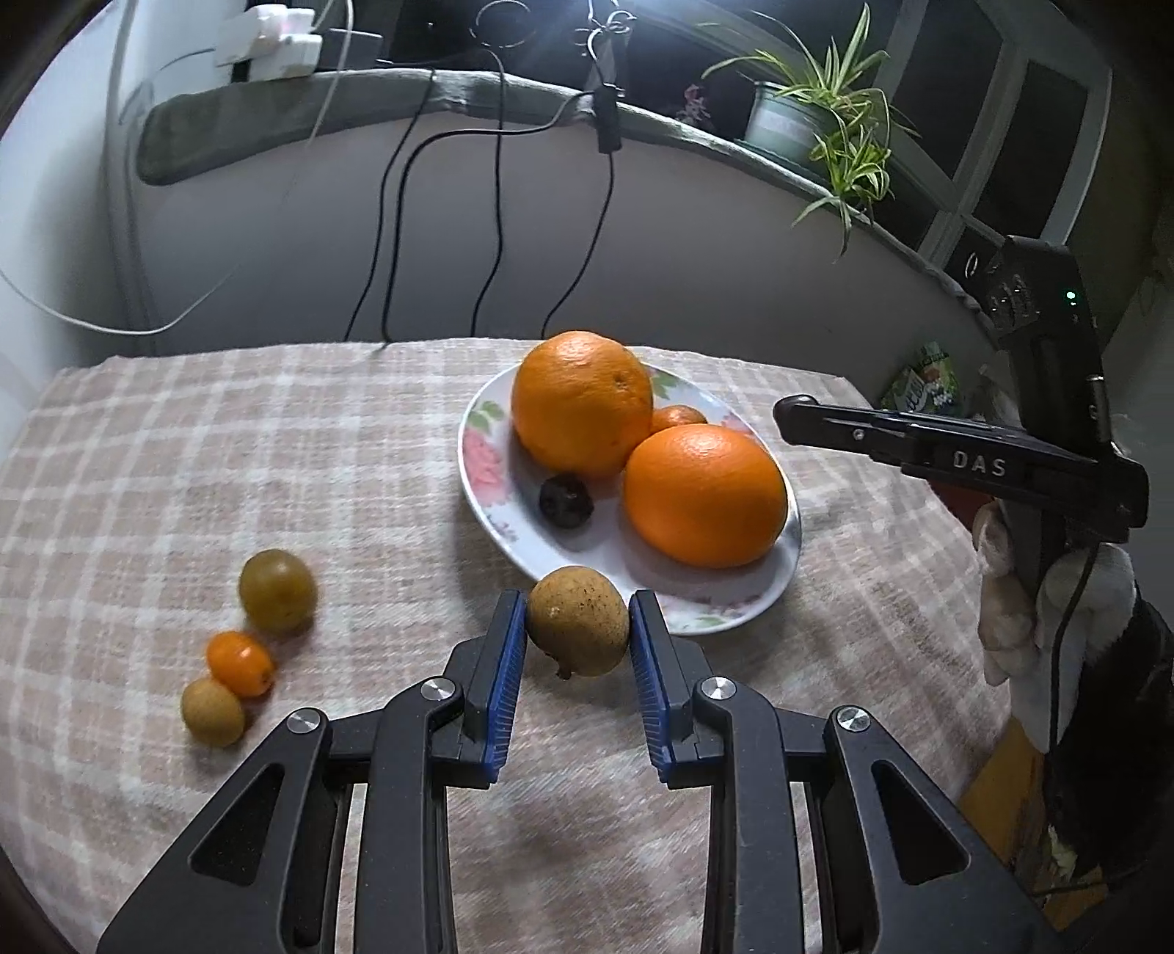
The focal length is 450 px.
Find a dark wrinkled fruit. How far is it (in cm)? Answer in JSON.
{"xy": [566, 500], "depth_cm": 19.9}
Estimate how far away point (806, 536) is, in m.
0.261
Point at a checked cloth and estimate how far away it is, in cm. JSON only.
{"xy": [221, 441], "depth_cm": 19.0}
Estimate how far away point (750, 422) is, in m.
0.333
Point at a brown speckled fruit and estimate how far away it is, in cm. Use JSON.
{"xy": [578, 615], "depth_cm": 10.6}
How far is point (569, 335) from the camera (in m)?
0.206
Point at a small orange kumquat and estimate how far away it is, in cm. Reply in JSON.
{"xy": [241, 663], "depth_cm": 11.7}
